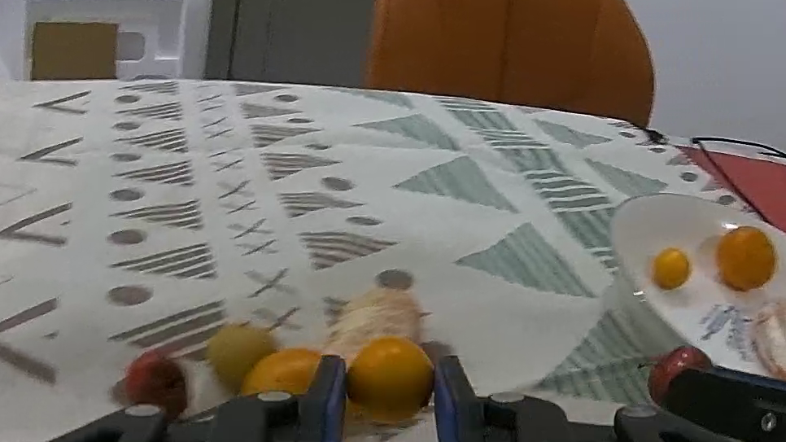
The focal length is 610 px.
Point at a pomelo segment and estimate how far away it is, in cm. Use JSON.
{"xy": [378, 314], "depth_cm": 25.0}
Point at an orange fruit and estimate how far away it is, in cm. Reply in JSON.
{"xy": [390, 376], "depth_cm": 13.6}
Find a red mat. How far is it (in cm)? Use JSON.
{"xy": [782, 180], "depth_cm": 61.1}
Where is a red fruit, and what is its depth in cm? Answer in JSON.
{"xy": [154, 378], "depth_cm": 19.1}
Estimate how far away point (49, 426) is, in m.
0.179
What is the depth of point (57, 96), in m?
0.403
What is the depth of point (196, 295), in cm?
24.7
